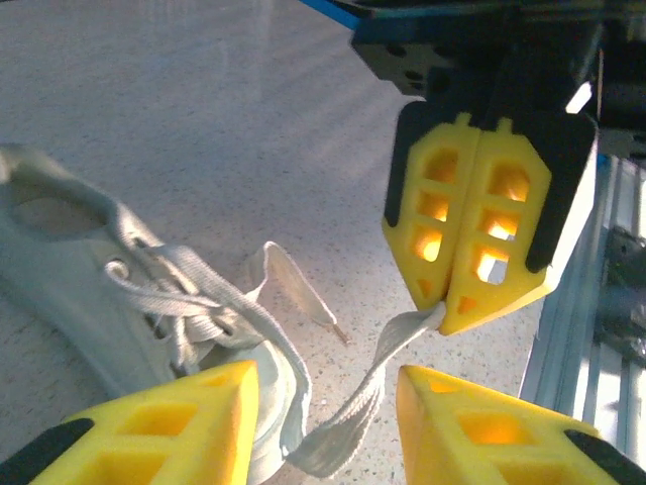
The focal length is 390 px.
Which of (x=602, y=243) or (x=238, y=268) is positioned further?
(x=602, y=243)

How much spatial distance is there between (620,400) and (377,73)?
1.210 ft

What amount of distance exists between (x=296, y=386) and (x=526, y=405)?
0.584 ft

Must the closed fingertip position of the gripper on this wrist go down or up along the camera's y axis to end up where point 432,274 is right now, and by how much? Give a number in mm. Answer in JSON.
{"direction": "up", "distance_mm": 24}

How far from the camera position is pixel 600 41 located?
3.66 inches

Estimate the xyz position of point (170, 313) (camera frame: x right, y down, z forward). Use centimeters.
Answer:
(-8.2, 3.9, 21.1)

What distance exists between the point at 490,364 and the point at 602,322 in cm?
15.3

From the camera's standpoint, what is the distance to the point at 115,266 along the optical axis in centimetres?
20.4

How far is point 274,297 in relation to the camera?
0.32m

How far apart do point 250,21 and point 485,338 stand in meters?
0.57

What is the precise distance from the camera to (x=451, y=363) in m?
0.32

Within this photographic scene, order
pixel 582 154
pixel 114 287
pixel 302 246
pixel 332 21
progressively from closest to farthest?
pixel 582 154
pixel 114 287
pixel 302 246
pixel 332 21

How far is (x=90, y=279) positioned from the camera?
0.21 m

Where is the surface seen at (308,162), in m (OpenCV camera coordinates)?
(-0.016, -0.087, 0.432)

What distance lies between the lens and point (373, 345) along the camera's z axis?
0.31 metres

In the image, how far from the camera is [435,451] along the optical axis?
0.06m

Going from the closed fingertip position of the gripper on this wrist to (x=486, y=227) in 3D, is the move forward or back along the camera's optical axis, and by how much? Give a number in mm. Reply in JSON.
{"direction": "forward", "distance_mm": 18}

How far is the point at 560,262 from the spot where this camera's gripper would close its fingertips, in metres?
0.07

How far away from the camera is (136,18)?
0.53 meters

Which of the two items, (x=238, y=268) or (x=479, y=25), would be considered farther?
(x=238, y=268)

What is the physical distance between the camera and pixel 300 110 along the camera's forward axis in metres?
0.49

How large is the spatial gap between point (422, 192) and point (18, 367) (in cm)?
26.4

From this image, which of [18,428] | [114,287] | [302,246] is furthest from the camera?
[302,246]

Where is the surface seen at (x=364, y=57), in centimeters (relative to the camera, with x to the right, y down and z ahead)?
(1.4, -6.2, 13.2)

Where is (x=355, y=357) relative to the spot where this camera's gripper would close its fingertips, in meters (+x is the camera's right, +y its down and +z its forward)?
(0.024, 0.054, 0.208)

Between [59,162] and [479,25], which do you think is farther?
[59,162]

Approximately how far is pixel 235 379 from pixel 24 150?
23.5 centimetres
